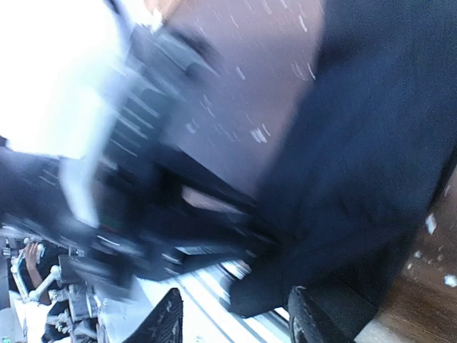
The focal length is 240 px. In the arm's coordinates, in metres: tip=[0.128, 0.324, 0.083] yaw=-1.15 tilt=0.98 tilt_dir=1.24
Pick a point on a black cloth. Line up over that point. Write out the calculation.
Black cloth: pixel (353, 180)
Where the gripper would land: (318, 269)
Offset right in the picture ≈ 0.026 m
Offset up in the picture ≈ 0.054 m
Picture right, in the arm's axes = (cos(yaw), sin(yaw)) = (cos(-1.15), sin(-1.15)) = (0.408, -0.913)
Picture up, in the arm's axes = (-sin(yaw), cos(yaw)) = (0.913, 0.408)
Move = offset right × picture right + offset up × picture up = 0.026 × (0.408, -0.913) + 0.054 × (0.913, 0.408) = (0.060, -0.002) m
New position = tip + move = (0.128, 0.324) + (0.060, -0.002) = (0.188, 0.322) m
Length of the move = √(0.060² + (-0.002)²) = 0.060 m
Lined up to begin with (within 0.02 m)? 0.060 ≥ 0.02, so no
